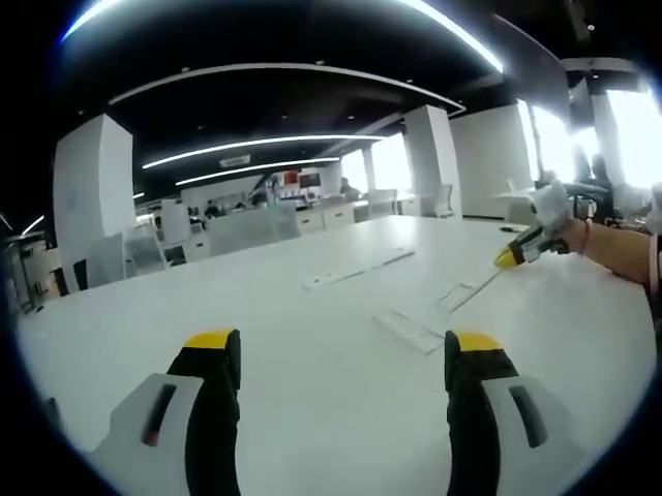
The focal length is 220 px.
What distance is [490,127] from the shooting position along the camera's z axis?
10.652 feet

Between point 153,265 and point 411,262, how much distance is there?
2411 mm

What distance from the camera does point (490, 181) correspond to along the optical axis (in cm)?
364.4

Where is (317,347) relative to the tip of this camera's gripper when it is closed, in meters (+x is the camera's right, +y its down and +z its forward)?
(-0.023, 0.071, 0.107)

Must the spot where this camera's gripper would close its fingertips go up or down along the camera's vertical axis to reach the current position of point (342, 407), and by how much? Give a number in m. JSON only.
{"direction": "down", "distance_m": 0.086}

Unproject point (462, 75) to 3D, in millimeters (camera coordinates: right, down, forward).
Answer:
(1998, -2694, 2328)

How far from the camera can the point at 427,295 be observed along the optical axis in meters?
0.311

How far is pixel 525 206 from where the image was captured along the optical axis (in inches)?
58.95

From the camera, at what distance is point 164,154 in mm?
3265

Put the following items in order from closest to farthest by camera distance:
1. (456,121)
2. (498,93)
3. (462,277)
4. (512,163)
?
(462,277) < (498,93) < (512,163) < (456,121)

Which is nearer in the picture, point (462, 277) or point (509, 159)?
point (462, 277)

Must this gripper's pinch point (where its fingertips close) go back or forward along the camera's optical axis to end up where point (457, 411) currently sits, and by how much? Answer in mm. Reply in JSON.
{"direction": "back", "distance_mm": 72}

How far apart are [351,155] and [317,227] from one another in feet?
11.510

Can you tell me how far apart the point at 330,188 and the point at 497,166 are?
3.922 m

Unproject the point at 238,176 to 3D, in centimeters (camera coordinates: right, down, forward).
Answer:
(-258.4, -170.2, 501.8)

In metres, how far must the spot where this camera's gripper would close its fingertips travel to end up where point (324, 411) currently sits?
0.091

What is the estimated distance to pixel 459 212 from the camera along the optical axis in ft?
12.478

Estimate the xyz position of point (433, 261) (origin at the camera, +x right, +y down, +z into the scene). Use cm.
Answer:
(20.3, 4.2, 43.8)

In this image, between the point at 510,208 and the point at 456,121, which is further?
the point at 456,121

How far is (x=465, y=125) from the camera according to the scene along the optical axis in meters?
3.735

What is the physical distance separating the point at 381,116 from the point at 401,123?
631 millimetres

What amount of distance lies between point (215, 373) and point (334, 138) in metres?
5.431

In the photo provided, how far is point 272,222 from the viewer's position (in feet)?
3.358

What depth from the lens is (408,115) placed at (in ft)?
12.591

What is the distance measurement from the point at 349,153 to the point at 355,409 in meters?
5.614

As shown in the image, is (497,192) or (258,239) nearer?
(258,239)

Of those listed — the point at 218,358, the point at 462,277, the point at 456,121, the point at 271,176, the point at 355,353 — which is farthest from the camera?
the point at 271,176
